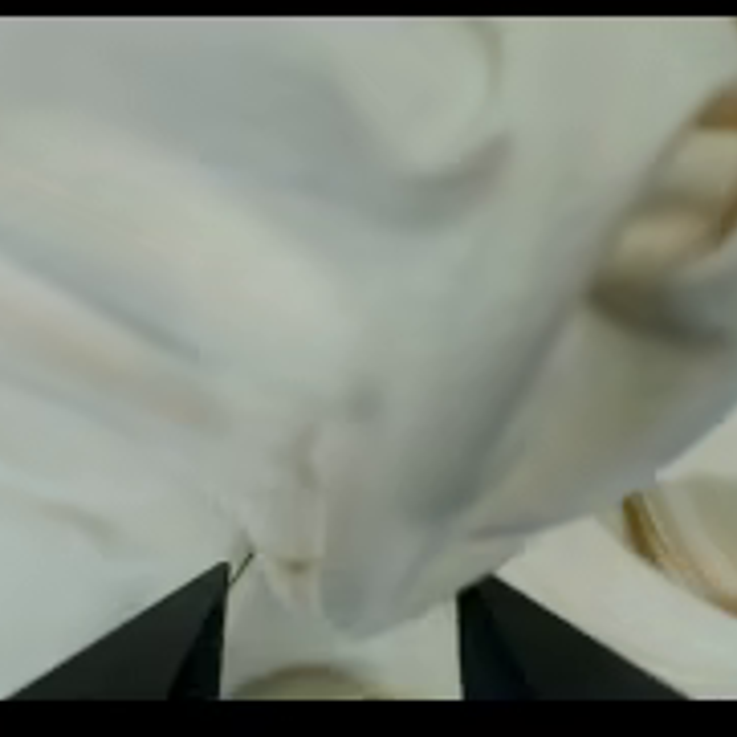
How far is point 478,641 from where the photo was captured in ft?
0.57

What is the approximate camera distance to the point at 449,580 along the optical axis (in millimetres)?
254

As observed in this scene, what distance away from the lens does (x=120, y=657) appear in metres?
0.14

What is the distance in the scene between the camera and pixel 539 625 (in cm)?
15.9

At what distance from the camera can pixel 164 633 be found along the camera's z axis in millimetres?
151

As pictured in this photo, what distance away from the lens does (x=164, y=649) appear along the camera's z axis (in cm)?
14.5

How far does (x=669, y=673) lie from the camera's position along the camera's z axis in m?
0.23
